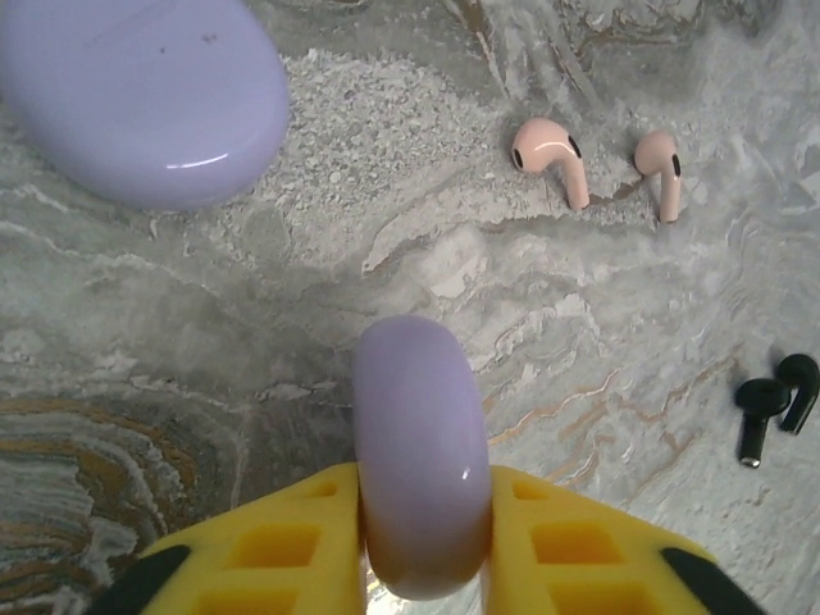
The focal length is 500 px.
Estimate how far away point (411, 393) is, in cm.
7.5
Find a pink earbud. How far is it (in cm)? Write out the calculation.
Location: (542, 144)
Edge pixels: (519, 132), (586, 181)
Span in the image = sqrt((586 - 519)**2 + (181 - 132)**2) = 83 px
True span ~ 2.6 cm
Distance from the camera = focal length * true span / span in the image = 500 * 2.6 / 83 = 15.7 cm
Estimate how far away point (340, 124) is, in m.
0.13
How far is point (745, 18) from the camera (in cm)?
25.0
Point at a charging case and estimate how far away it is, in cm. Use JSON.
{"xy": [151, 99], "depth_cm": 8.8}
